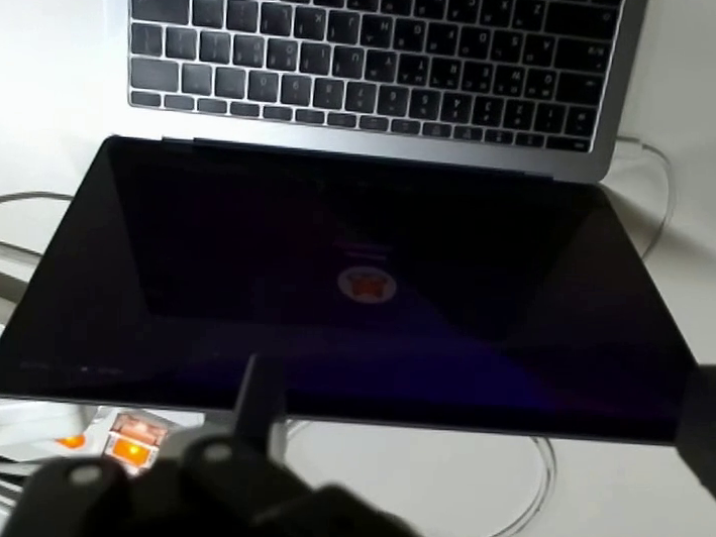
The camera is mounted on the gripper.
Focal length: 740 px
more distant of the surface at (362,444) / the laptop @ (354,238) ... the surface at (362,444)
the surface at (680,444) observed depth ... 158 mm
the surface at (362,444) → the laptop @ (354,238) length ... 193 mm
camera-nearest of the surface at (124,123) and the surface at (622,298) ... the surface at (622,298)
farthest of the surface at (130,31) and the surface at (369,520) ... the surface at (130,31)
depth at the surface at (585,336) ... 343 mm
